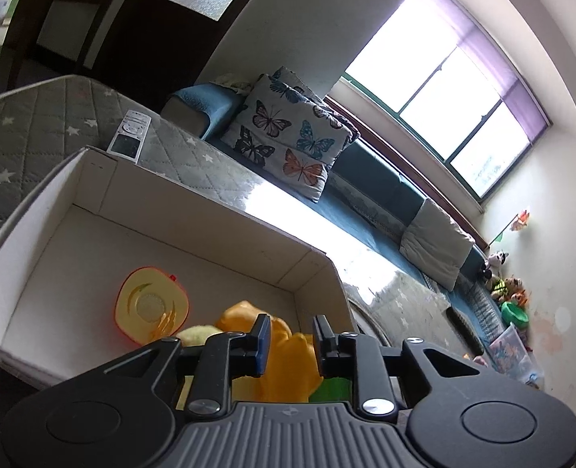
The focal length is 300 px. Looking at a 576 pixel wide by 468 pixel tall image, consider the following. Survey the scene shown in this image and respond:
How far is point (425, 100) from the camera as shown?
230.3cm

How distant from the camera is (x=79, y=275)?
192mm

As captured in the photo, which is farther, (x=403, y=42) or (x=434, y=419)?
(x=403, y=42)

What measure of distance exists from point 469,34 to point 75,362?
3.15 m

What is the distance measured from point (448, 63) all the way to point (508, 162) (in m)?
1.23

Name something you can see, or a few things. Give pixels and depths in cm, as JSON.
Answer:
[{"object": "box", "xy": [193, 216], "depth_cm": 26.4}, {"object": "remote", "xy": [129, 136], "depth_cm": 35.4}]

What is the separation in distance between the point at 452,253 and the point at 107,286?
7.135ft

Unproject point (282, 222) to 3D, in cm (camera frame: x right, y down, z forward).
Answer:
(-0.9, -1.8, 47.2)

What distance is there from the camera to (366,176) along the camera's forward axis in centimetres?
182.6

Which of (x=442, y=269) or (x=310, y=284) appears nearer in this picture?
(x=310, y=284)

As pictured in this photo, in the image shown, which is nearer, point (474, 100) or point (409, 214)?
point (409, 214)

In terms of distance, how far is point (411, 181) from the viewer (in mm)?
2017

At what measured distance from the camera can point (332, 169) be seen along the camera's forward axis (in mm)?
1811

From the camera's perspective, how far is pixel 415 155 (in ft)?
7.91

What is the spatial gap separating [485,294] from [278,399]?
2.41 meters

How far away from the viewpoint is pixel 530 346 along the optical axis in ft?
4.93

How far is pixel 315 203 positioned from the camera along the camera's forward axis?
1.55 meters

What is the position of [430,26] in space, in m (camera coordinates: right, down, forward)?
(1.237, -1.862, 1.925)
